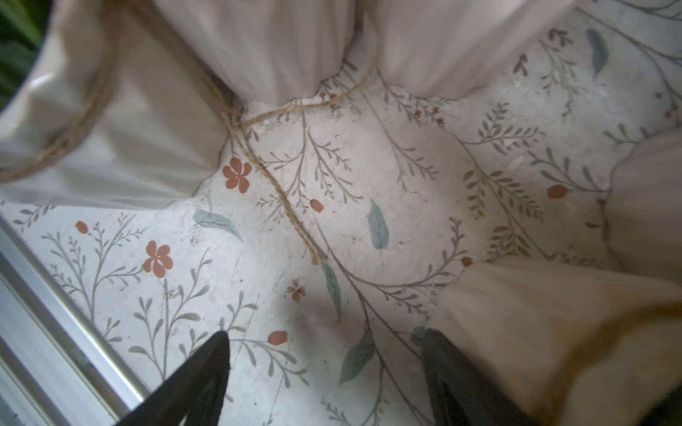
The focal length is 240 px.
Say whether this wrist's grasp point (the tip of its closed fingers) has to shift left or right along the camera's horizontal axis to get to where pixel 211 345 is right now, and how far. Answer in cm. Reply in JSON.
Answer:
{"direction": "left", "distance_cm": 4.3}

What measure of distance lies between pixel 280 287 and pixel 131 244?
0.090 m

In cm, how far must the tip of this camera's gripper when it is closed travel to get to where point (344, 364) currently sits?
4.5

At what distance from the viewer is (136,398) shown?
5.21 inches

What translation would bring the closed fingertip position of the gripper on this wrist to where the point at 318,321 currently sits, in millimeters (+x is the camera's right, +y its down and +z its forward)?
(-8, 7, 36)

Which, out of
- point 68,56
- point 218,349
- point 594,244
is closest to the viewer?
point 68,56

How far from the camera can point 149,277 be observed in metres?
0.136

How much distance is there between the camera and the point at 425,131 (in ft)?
0.448

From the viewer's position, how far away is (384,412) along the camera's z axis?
128mm

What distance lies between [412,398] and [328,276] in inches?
2.96

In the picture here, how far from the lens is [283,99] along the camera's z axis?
133mm

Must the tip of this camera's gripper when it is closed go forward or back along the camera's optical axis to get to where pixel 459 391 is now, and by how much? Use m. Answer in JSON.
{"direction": "back", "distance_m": 0.024}

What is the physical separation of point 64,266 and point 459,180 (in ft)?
0.761

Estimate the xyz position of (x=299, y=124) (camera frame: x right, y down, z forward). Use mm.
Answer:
(-19, -46, 139)

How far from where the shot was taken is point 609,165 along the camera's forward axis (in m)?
0.132

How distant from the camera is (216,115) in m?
0.124

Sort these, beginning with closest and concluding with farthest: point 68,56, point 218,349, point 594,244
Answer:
1. point 68,56
2. point 218,349
3. point 594,244

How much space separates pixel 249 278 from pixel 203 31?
107 millimetres

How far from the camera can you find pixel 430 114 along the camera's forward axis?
0.450ft

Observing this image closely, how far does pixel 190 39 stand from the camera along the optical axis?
92mm

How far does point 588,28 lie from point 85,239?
1.026 feet

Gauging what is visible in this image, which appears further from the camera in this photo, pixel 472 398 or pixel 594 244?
pixel 594 244

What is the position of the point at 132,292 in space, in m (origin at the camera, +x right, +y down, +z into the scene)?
(-0.114, 0.044, 0.136)

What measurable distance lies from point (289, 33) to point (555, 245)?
16.6 centimetres

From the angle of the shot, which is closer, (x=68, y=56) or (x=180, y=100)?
(x=68, y=56)

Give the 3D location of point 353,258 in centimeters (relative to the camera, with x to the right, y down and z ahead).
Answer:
(1.2, 2.5, 13.3)

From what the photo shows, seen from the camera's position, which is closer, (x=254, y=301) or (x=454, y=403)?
(x=454, y=403)
